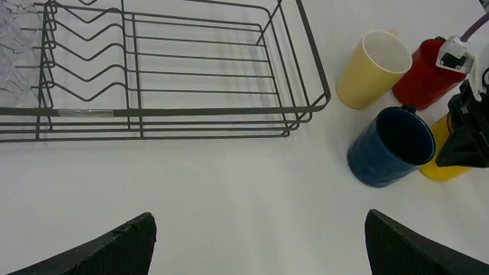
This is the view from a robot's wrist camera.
How far does the arm still need to advance before the fingertips are even with the dark blue mug at [399, 132]?
=> 28.6 cm.
Range to the rack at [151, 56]?
=> 49.3 cm.
How far to go forward till I'm level with the yellow mug at [365, 80]?
=> 34.4 cm.
How far do I shift left or right to line up with the yellow mug at [365, 80]?
=> Right 15.1 cm.
